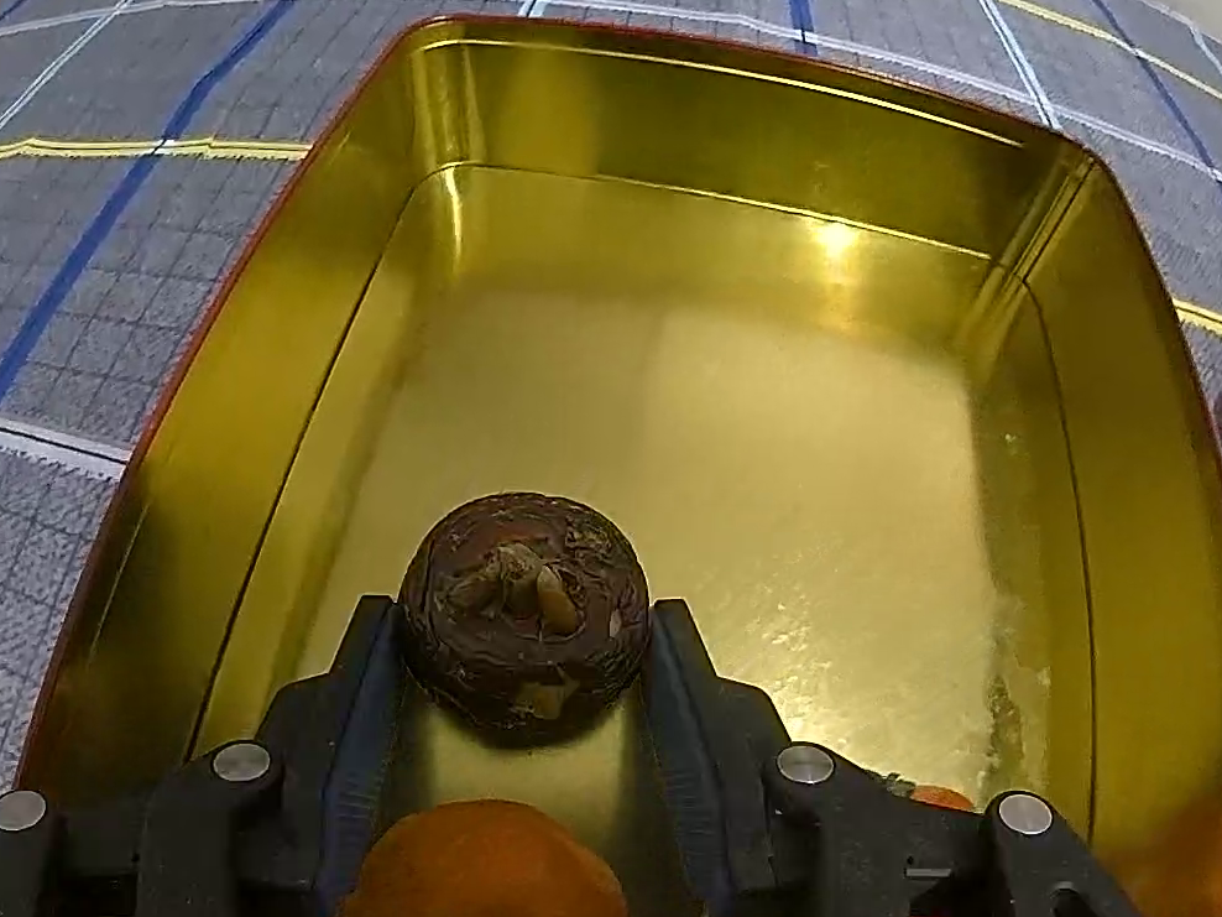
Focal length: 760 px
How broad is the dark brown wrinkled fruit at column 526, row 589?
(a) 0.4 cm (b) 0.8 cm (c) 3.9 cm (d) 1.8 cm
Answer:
c
